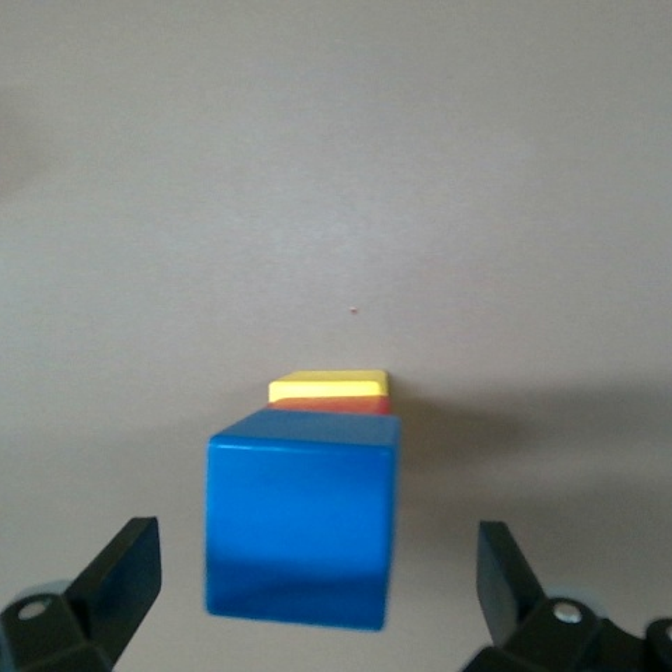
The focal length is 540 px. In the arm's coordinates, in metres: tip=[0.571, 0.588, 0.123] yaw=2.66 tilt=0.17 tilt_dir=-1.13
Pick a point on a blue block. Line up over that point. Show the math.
Blue block: pixel (304, 513)
Going straight down, the gripper lands at: (324, 535)
Gap right in the image ≈ 0.000 m
Gap up in the image ≈ 0.015 m
Image right, in the arm's axes = (cos(yaw), sin(yaw)) = (cos(2.66), sin(2.66)) = (-0.886, 0.463)
Image up, in the arm's axes = (-sin(yaw), cos(yaw)) = (-0.463, -0.886)
Move = gap right * image right + gap up * image up = 0.000 * (-0.886, 0.463) + 0.015 * (-0.463, -0.886) = (-0.007, -0.013) m
Target = tip + move = (0.571, 0.588) + (-0.007, -0.013) = (0.564, 0.575) m
Distance to move = sqrt((-0.007)^2 + (-0.013)^2) = 0.015 m
Already lined up (within 0.02 m)? 0.015 < 0.02, so yes
